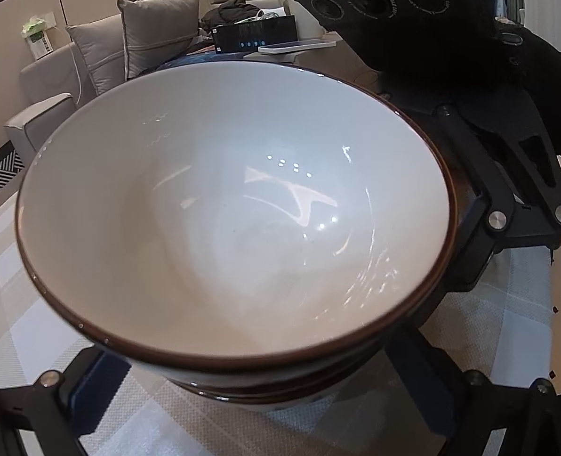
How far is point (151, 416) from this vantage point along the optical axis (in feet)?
0.423

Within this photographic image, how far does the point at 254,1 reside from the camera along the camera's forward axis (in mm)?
1737

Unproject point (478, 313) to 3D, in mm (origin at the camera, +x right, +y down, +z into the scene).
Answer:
(132, 56, 153)

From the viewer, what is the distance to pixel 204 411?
133mm

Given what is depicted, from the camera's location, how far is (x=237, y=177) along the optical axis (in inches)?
5.31

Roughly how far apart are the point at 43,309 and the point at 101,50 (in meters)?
1.308

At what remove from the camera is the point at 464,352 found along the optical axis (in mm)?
137

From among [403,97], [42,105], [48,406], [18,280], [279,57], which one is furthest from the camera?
[42,105]

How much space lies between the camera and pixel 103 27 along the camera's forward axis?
903 mm

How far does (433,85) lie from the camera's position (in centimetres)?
11.6

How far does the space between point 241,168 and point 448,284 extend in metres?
0.104

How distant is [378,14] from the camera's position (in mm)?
93

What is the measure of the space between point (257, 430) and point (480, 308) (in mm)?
158

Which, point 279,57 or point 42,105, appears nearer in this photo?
point 279,57

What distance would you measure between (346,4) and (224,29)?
62.3 cm

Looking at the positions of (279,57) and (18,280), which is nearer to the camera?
(18,280)

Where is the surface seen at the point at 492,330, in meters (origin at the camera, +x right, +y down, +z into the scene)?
(0.139, 0.065, 0.142)

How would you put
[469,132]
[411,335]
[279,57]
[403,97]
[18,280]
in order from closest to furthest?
1. [411,335]
2. [469,132]
3. [403,97]
4. [18,280]
5. [279,57]

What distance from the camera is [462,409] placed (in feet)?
0.177

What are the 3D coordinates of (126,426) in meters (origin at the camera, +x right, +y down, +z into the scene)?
(-0.088, 0.117, 0.123)

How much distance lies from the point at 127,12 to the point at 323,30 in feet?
2.782

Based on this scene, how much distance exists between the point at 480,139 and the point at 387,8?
7.4 centimetres

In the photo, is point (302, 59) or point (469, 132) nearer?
point (469, 132)
